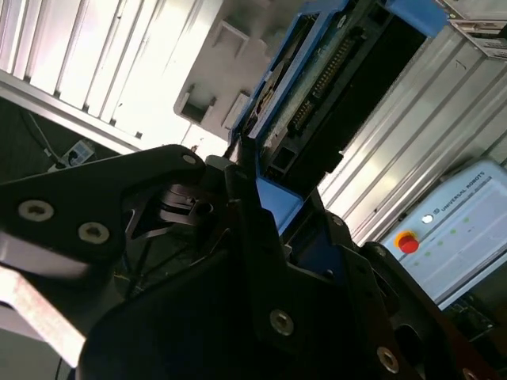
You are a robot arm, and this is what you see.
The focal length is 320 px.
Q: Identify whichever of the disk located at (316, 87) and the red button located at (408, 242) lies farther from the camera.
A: the red button
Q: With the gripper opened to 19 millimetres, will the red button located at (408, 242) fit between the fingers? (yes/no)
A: no
